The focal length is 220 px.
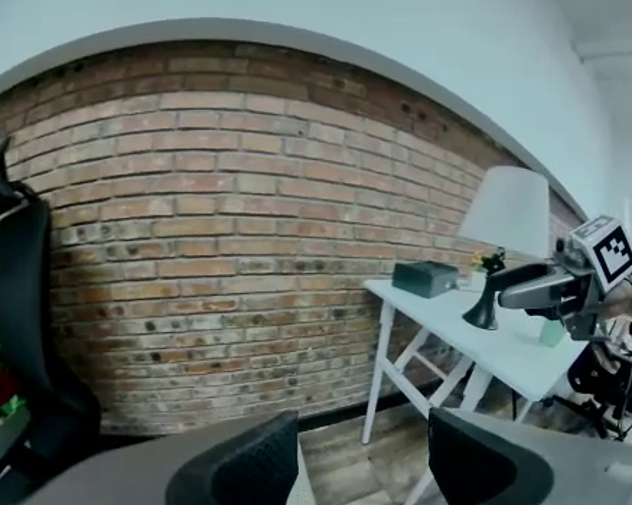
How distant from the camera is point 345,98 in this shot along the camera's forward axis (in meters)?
0.67

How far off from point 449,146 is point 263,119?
69.5 cm

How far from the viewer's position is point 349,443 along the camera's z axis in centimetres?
76.0

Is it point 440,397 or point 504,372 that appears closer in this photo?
point 504,372

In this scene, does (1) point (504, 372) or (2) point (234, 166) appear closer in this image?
(1) point (504, 372)

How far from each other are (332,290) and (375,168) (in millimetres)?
449

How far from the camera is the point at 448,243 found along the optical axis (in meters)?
0.86

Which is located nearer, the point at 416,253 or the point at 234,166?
the point at 234,166

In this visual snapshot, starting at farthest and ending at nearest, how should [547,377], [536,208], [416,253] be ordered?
1. [416,253]
2. [536,208]
3. [547,377]

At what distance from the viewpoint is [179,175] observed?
0.60 meters

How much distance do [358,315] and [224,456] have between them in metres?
0.80

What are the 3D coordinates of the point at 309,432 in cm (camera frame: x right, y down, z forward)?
(-7.2, 83.6, 83.7)

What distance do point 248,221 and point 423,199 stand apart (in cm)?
62.6

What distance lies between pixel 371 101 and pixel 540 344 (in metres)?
0.87

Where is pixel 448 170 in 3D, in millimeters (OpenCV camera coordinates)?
(517, -359, 796)

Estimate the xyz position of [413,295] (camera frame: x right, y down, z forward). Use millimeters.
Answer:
(294, 124, 613)

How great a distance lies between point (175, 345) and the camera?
664 millimetres

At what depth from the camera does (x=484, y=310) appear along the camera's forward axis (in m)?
0.41

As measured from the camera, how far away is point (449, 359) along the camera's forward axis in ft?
3.39

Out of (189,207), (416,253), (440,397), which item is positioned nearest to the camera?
(440,397)

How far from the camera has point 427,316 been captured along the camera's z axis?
465 mm

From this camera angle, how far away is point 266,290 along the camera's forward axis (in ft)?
2.34

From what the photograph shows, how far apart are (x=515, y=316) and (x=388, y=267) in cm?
47.9
